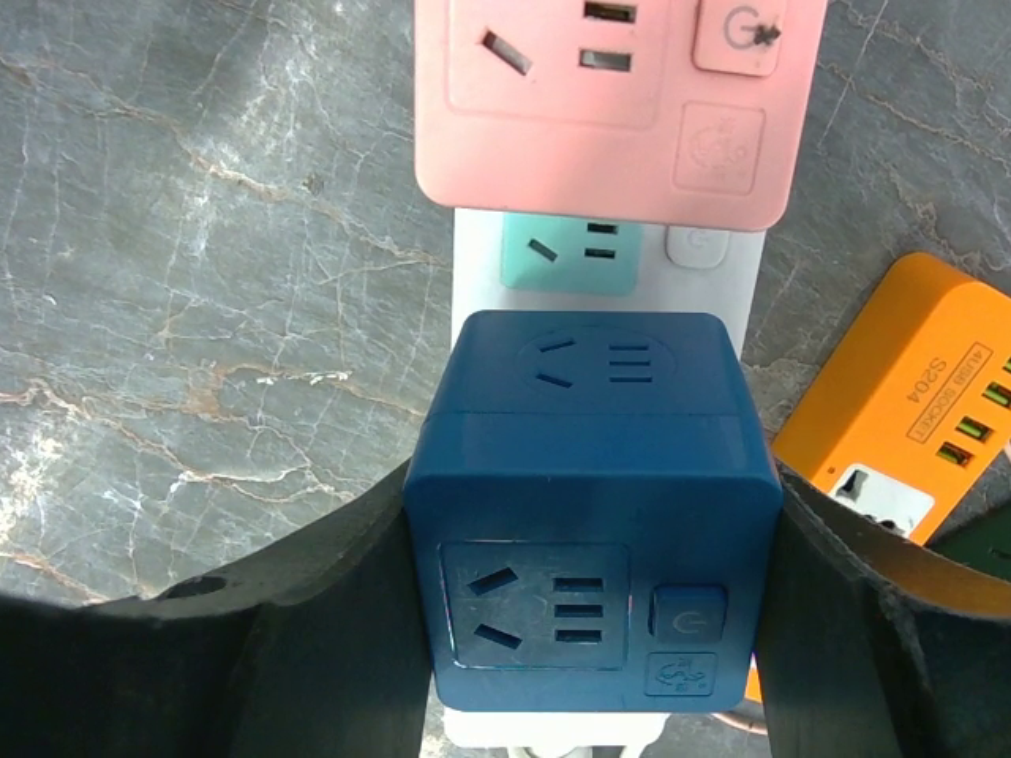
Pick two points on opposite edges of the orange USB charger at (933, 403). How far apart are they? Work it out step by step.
Physical span ≈ 5.6 cm
Edges: (842, 341), (998, 448)
Apparent span = √((998 - 842)² + (448 - 341)²) = 189 px
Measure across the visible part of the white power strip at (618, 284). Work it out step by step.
Physical span ≈ 7.7 cm
Edges: (454, 274), (752, 293)
Apparent span = √((752 - 454)² + (293 - 274)²) = 299 px
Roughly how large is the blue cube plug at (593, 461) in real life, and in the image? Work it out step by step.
Physical span ≈ 7.8 cm
Edges: (593, 313), (593, 709)
Apparent span = 709 - 313 = 396 px
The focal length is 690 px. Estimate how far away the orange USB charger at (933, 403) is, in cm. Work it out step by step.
Distance = focal length · physical span / apparent span = 690 · 5.6 / 189 = 20.4 cm
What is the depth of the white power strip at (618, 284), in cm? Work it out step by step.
Distance = focal length · physical span / apparent span = 690 · 7.7 / 299 = 17.8 cm
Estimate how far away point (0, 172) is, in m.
0.177
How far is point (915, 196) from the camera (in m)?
0.203
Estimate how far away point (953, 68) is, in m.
0.189
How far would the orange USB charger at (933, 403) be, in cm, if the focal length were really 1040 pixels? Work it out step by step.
Distance = focal length · physical span / apparent span = 1040 · 5.6 / 189 = 30.8 cm
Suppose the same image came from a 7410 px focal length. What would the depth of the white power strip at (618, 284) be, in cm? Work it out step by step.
Distance = focal length · physical span / apparent span = 7410 · 7.7 / 299 = 190.8 cm
